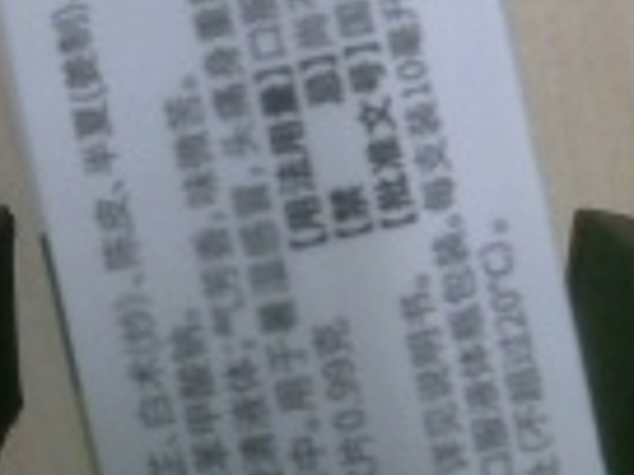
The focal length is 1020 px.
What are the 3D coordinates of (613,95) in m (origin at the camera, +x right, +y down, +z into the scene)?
(0.042, -0.021, 0.152)

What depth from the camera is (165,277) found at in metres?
0.054

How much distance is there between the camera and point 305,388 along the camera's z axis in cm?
5.5

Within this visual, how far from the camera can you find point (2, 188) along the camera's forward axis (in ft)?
0.466

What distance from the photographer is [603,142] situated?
0.501 ft

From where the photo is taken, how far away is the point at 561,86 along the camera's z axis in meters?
0.152

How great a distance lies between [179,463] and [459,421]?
15 millimetres

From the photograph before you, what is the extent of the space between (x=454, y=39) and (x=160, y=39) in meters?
0.016

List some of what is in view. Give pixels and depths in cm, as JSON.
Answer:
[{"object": "box", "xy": [286, 421], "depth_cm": 5.5}]

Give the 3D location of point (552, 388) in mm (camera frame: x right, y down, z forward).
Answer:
(13, 8, 57)

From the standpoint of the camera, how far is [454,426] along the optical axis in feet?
0.184

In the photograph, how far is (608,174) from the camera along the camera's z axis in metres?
0.153

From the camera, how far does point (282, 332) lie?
0.055 meters

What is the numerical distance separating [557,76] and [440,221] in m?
0.102
